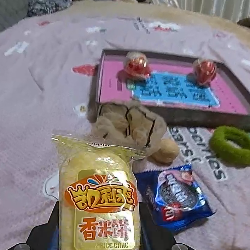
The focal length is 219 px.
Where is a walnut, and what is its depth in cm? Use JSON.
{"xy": [165, 151], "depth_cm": 25.8}
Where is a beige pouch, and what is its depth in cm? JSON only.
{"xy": [129, 124], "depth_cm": 27.5}
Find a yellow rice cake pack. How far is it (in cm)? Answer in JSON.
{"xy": [98, 237], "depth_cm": 9.3}
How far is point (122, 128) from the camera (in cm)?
27.0
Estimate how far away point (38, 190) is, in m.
0.231
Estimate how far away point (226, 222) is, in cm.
20.0
